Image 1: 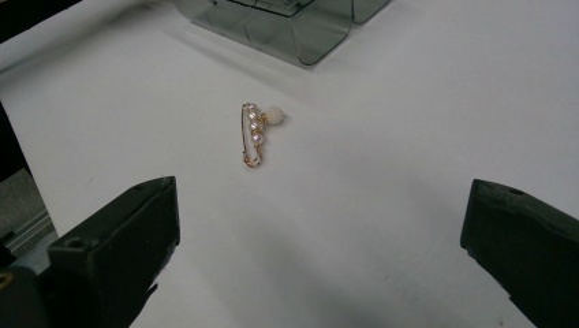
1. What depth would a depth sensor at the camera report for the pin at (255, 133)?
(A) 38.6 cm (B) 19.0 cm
B
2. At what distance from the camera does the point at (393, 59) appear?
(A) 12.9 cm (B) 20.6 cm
B
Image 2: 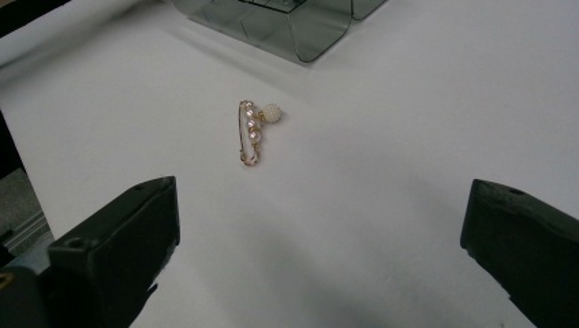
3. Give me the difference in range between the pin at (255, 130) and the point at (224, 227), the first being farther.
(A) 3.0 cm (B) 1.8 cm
A
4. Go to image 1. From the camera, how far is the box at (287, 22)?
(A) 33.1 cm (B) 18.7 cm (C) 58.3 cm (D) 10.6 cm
B
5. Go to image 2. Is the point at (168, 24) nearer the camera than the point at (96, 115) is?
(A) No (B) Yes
A
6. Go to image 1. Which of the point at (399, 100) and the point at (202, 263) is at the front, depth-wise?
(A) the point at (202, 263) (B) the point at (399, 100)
A
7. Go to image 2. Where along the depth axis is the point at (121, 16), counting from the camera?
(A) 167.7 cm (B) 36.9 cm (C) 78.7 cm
B
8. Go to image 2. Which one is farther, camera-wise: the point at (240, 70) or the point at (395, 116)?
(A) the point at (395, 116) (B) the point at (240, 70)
B
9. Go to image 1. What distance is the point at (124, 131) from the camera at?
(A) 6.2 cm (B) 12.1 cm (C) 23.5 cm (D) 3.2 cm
C
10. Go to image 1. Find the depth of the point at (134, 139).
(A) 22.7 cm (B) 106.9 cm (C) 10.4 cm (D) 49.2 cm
A
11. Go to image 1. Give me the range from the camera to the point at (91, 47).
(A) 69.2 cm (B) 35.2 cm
B
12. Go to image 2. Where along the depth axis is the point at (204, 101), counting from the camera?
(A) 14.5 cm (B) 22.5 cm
B
